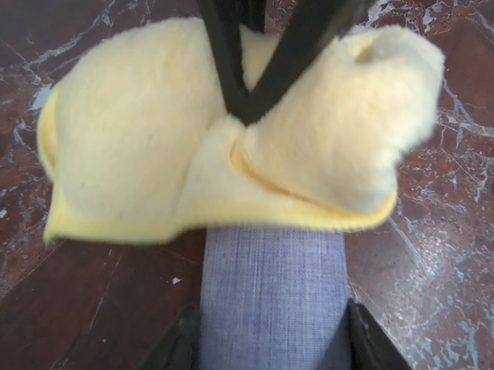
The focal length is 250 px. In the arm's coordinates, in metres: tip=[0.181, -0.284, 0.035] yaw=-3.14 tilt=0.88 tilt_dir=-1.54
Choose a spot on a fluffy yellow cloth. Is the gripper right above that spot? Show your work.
Fluffy yellow cloth: at (228, 132)
Spot straight below the gripper: (275, 318)
Error right in the picture ≈ -0.017 m
Error up in the picture ≈ 0.062 m
Picture right, in the arm's axes = (cos(yaw), sin(yaw)) = (cos(-3.14), sin(-3.14)) = (-1.000, -0.002)
Picture up, in the arm's axes = (-sin(yaw), cos(yaw)) = (0.002, -1.000)
Move = error right × picture right + error up × picture up = -0.017 × (-1.000, -0.002) + 0.062 × (0.002, -1.000) = (0.017, -0.062) m
New position = tip + move = (0.181, -0.284) + (0.017, -0.062) = (0.198, -0.346) m
Distance to move = √(0.017² + (-0.062)²) = 0.064 m
Lined up (within 0.02 m)? 0.064 ≥ 0.02, so no
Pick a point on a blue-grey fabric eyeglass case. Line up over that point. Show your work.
Blue-grey fabric eyeglass case: at (270, 294)
Spot straight below the gripper: (275, 318)
Error right in the picture ≈ -0.001 m
Error up in the picture ≈ 0.008 m
Picture right, in the arm's axes = (cos(yaw), sin(yaw)) = (cos(-3.14), sin(-3.14)) = (-1.000, -0.002)
Picture up, in the arm's axes = (-sin(yaw), cos(yaw)) = (0.002, -1.000)
Move = error right × picture right + error up × picture up = -0.001 × (-1.000, -0.002) + 0.008 × (0.002, -1.000) = (0.001, -0.008) m
New position = tip + move = (0.181, -0.284) + (0.001, -0.008) = (0.182, -0.292) m
Distance to move = √(0.001² + (-0.008)²) = 0.008 m
Lined up before moving (within 0.02 m)? 0.008 < 0.02, so yes
